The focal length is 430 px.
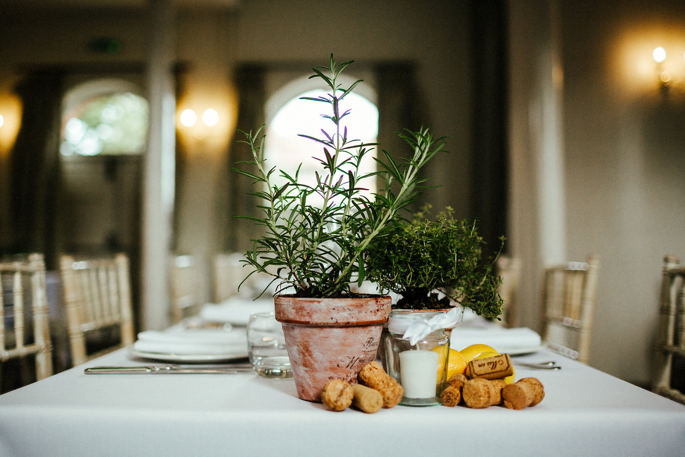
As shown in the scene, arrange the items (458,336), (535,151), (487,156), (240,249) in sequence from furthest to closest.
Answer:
(240,249) > (487,156) > (535,151) > (458,336)

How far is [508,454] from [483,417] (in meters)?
0.05

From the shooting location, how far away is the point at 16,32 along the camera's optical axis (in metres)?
5.32

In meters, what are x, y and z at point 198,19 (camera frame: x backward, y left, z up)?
(-4.89, 1.63, 2.36)

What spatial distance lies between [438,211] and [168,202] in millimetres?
2420

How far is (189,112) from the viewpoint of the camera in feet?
15.4

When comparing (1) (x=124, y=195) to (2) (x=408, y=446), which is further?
(1) (x=124, y=195)

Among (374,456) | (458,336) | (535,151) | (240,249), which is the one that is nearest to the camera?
(374,456)

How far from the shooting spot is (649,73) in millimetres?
2914

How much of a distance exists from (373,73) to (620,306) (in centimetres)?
312

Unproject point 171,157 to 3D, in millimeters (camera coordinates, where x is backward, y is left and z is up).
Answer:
(-3598, 1420, 590)

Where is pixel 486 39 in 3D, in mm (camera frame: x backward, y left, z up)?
(-3979, -1327, 1734)

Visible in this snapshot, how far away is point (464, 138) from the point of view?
4.23 metres

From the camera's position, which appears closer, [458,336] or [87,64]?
[458,336]

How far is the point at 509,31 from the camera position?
353 centimetres

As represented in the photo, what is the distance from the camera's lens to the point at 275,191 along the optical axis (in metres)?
0.54

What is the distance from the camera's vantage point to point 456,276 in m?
0.60

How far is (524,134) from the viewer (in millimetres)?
3402

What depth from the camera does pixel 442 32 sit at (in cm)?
439

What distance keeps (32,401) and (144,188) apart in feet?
10.4

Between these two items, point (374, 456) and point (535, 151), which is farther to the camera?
point (535, 151)

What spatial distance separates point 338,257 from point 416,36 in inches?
177

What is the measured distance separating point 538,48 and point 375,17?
196 centimetres
